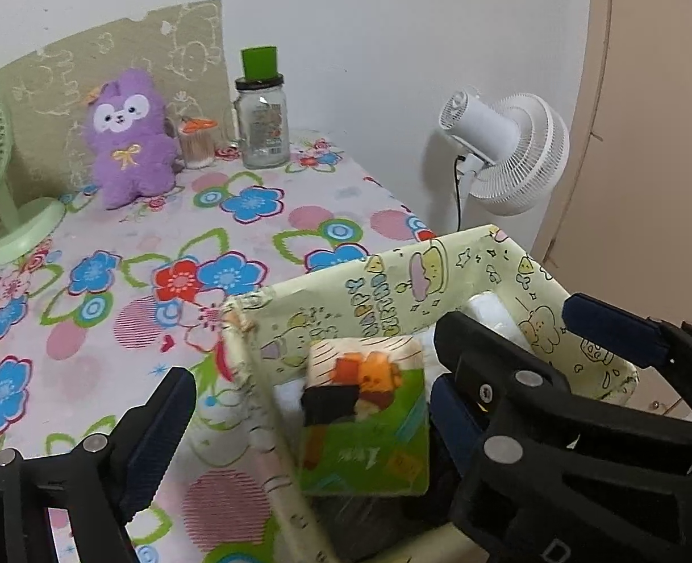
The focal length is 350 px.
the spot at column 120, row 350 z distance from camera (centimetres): 25.6
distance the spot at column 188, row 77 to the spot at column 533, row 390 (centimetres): 62.8
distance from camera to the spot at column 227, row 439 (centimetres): 21.2
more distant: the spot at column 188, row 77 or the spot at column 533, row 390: spot at column 188, row 77
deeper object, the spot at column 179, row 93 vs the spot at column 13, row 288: spot at column 179, row 93
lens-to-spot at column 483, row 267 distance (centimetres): 24.6
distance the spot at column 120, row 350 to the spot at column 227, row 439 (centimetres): 13.4
